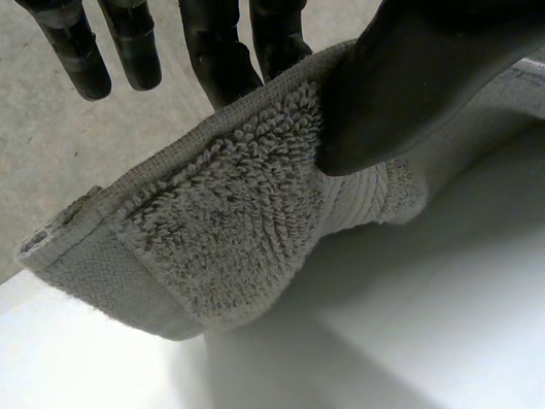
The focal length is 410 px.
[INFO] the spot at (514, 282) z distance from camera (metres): 0.19
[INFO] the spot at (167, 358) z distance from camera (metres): 0.27
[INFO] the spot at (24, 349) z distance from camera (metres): 0.39
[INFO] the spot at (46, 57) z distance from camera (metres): 0.57
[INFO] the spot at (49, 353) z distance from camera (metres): 0.36
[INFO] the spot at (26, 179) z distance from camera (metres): 0.59
